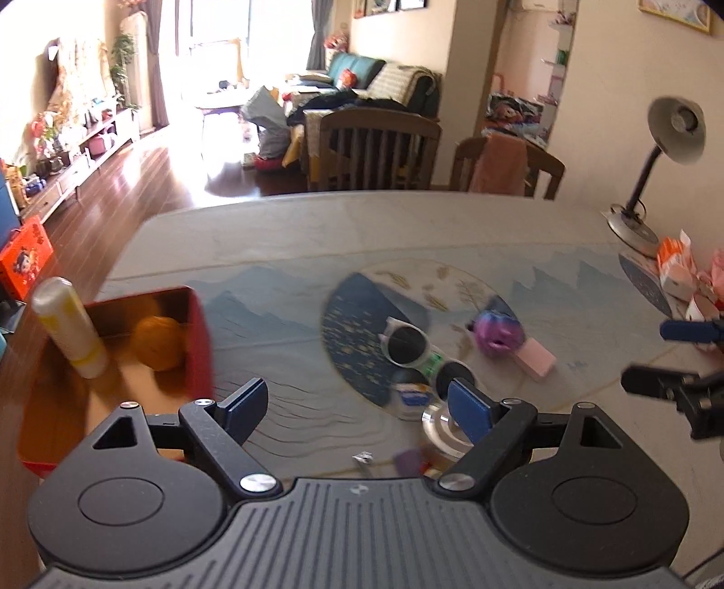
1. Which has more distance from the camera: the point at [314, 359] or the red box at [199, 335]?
I think the point at [314, 359].
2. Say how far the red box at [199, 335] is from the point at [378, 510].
They're about 11.1 inches apart.
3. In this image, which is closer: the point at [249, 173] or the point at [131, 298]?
Pretty sure it's the point at [131, 298].
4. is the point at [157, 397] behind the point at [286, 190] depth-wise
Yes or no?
No.
